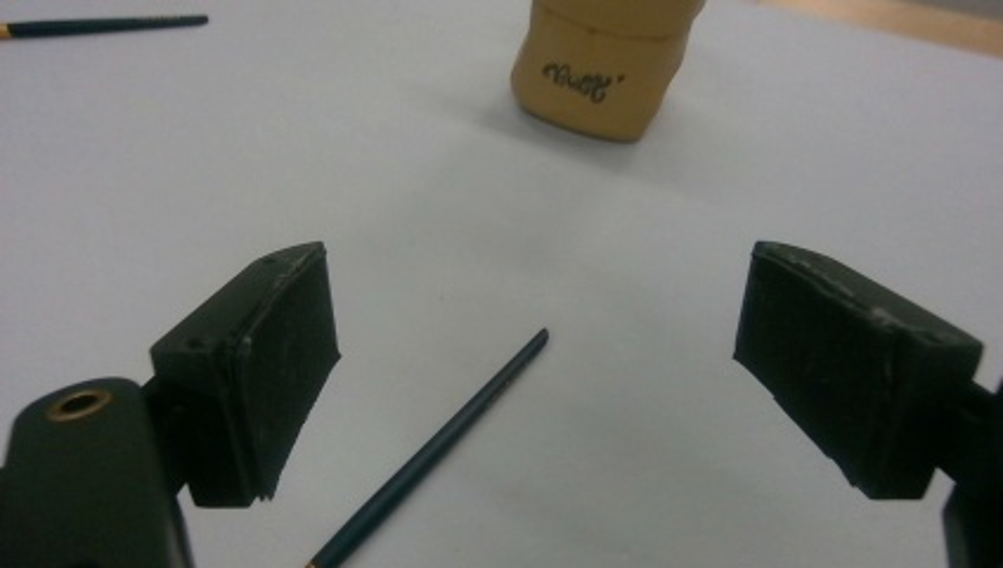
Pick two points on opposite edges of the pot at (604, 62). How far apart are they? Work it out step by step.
True span ~ 7.1 cm
Edge pixels: (527, 33), (672, 76)
Span in pixels = sqrt((672 - 527)**2 + (76 - 33)**2) = 151 px
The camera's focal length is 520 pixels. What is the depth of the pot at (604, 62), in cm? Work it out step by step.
Distance = focal length * true span / span in pixels = 520 * 7.1 / 151 = 24.5 cm
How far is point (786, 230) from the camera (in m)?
0.23
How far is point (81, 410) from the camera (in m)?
0.06
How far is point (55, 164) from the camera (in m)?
0.25
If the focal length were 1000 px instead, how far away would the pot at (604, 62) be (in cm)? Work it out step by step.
Distance = focal length * true span / span in pixels = 1000 * 7.1 / 151 = 47.0 cm
